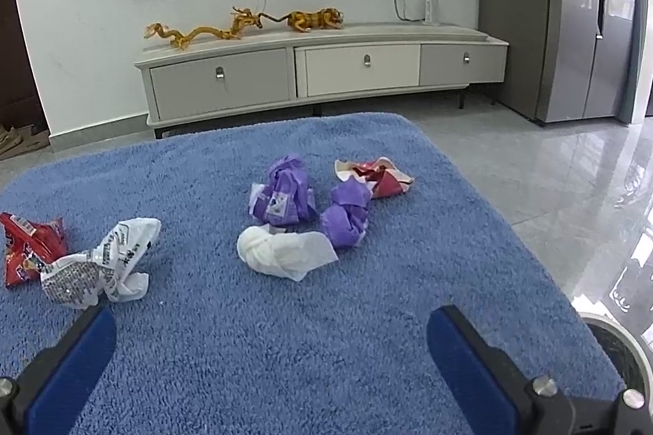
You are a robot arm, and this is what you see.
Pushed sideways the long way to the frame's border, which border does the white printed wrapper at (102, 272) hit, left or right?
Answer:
right
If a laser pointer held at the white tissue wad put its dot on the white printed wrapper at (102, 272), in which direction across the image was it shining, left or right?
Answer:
left
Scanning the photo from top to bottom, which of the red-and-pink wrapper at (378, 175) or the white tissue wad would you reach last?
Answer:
the white tissue wad
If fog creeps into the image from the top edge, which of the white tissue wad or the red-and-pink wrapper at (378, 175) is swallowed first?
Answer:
the red-and-pink wrapper
